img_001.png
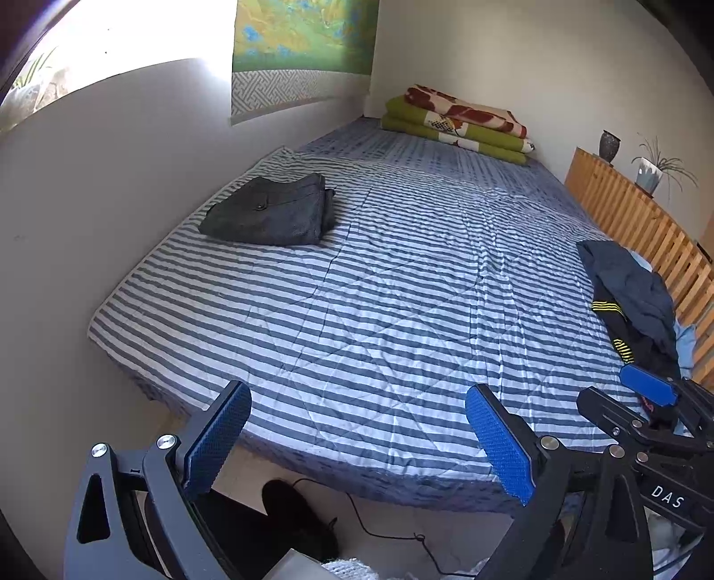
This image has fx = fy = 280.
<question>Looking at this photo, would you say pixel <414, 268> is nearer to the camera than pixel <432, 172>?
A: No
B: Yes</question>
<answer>B: Yes</answer>
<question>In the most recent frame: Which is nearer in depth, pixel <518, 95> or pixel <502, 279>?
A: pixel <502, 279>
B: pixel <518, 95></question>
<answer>A: pixel <502, 279></answer>
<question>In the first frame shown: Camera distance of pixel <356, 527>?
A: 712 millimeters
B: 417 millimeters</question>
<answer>A: 712 millimeters</answer>
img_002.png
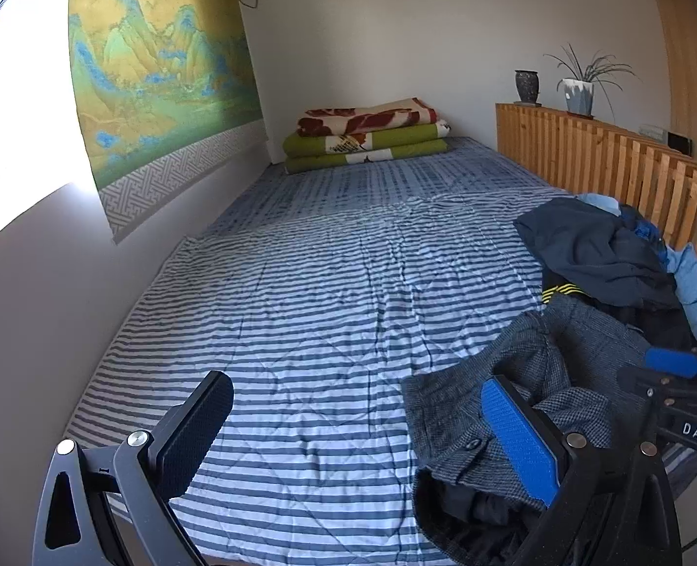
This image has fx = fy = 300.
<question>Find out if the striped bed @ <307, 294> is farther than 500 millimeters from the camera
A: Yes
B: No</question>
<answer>A: Yes</answer>
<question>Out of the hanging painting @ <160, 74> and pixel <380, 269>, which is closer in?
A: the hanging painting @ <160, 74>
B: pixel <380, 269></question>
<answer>B: pixel <380, 269></answer>
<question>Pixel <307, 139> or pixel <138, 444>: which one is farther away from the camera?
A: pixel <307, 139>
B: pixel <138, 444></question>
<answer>A: pixel <307, 139></answer>
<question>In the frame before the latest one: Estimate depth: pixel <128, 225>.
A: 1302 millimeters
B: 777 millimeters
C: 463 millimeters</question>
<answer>C: 463 millimeters</answer>
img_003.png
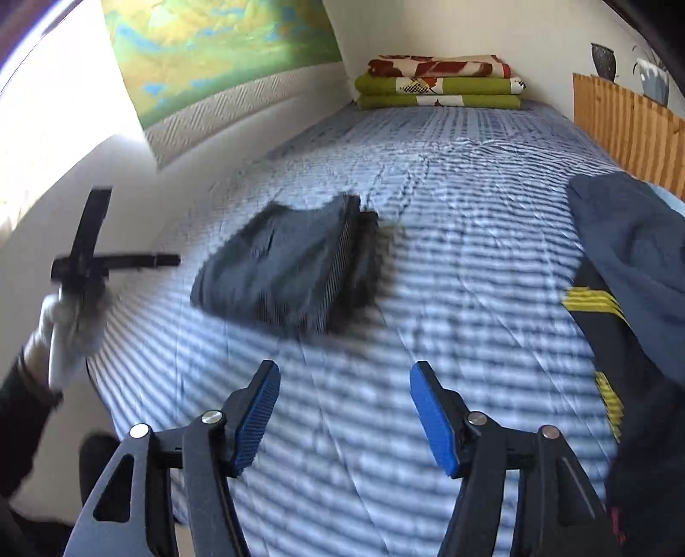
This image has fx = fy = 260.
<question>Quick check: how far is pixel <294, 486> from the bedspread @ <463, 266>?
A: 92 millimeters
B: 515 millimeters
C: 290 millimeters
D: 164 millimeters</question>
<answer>C: 290 millimeters</answer>
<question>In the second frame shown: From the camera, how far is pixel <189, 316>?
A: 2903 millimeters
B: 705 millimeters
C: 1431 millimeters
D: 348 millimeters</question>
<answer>B: 705 millimeters</answer>
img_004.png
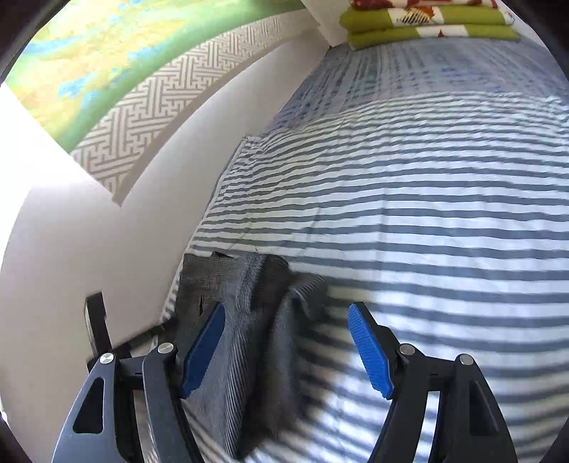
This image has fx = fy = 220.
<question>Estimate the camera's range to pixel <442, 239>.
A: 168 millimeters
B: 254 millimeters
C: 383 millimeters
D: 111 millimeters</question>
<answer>A: 168 millimeters</answer>
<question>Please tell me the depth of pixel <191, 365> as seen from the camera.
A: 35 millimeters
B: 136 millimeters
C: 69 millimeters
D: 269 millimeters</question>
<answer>C: 69 millimeters</answer>
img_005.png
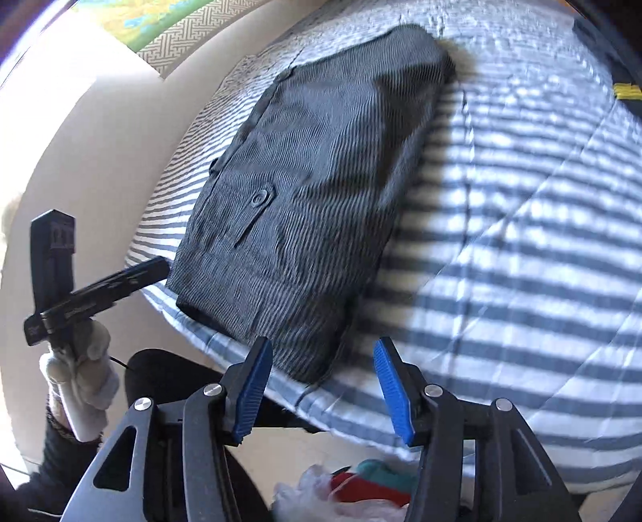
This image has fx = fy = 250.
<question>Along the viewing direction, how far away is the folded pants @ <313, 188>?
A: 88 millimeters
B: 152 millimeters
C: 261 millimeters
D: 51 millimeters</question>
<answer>B: 152 millimeters</answer>
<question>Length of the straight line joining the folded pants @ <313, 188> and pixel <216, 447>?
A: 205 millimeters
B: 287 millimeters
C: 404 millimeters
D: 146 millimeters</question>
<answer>D: 146 millimeters</answer>
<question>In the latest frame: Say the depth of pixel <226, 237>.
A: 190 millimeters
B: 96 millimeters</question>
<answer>A: 190 millimeters</answer>
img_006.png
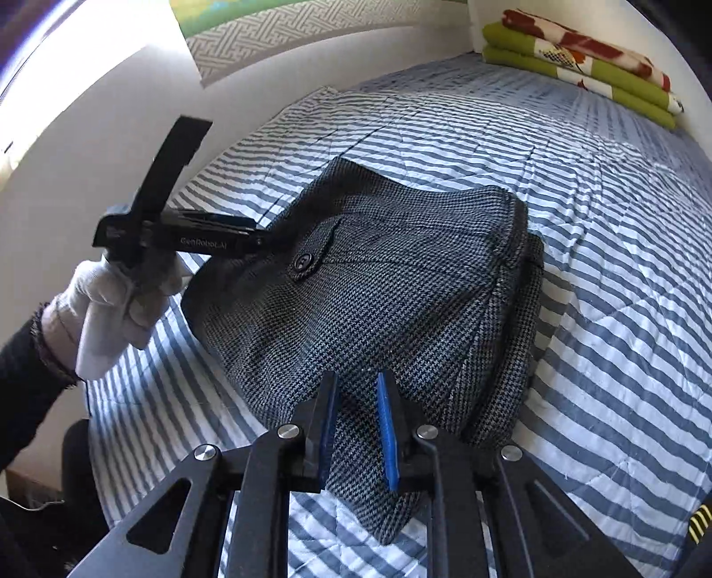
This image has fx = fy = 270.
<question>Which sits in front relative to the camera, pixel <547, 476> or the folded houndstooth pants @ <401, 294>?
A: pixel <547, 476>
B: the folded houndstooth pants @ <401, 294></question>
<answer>A: pixel <547, 476></answer>
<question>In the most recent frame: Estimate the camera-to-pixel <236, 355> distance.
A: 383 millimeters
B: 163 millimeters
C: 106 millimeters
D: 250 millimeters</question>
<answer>B: 163 millimeters</answer>
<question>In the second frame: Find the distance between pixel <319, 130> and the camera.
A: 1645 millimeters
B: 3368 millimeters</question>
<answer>A: 1645 millimeters</answer>
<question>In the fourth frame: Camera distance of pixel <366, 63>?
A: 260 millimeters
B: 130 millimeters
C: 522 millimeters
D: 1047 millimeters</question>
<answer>C: 522 millimeters</answer>
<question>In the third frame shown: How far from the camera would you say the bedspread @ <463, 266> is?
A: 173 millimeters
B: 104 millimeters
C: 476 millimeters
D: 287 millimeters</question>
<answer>D: 287 millimeters</answer>
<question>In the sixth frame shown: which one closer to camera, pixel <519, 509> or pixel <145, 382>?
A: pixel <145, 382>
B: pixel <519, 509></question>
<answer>B: pixel <519, 509></answer>
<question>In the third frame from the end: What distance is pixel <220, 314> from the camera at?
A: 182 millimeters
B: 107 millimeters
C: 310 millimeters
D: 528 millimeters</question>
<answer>B: 107 millimeters</answer>
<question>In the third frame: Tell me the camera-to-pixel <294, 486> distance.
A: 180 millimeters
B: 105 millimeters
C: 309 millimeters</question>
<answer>A: 180 millimeters</answer>
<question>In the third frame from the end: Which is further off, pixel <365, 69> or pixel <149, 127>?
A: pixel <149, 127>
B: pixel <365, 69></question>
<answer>B: pixel <365, 69></answer>
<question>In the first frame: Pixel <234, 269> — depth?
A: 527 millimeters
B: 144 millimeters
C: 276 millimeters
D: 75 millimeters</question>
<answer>A: 527 millimeters</answer>
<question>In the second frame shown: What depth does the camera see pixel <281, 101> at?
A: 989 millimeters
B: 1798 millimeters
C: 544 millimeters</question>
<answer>B: 1798 millimeters</answer>
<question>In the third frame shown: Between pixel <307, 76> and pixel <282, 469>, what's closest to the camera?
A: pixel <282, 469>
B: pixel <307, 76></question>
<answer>A: pixel <282, 469></answer>
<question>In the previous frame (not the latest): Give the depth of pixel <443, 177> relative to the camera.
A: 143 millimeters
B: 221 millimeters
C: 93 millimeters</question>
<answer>A: 143 millimeters</answer>
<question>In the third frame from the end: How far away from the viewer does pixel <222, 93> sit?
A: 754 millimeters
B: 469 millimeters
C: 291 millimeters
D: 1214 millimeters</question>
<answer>B: 469 millimeters</answer>
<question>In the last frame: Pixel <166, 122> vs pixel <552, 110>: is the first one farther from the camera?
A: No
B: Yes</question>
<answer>B: Yes</answer>
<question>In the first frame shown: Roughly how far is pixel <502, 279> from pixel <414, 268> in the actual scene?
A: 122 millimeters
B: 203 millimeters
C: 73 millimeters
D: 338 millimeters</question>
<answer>B: 203 millimeters</answer>
